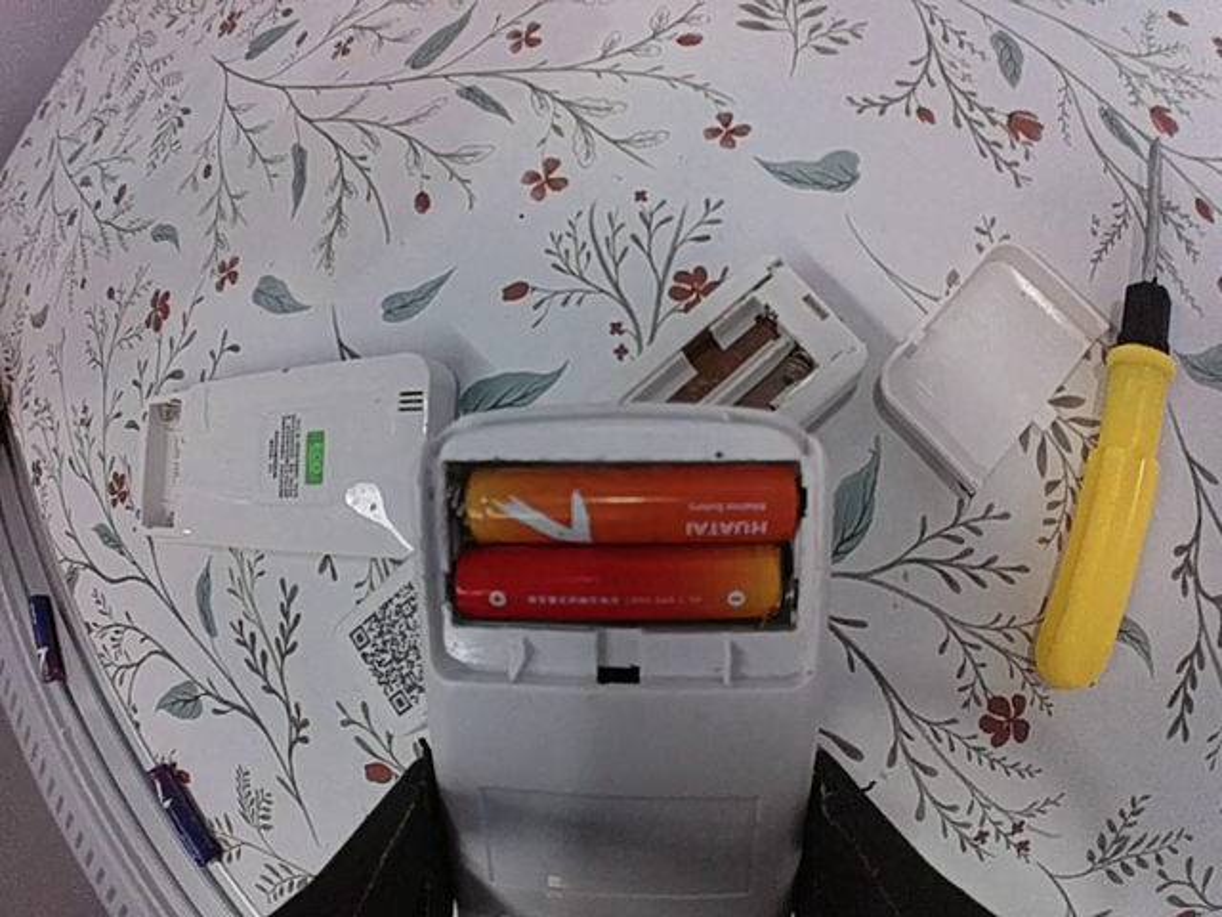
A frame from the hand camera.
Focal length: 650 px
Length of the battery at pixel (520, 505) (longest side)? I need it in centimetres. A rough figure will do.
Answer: 4
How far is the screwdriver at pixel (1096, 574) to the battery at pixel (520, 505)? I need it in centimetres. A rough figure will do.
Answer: 13
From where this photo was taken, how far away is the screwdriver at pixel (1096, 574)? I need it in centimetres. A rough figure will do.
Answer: 12
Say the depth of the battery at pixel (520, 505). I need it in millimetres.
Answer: 82
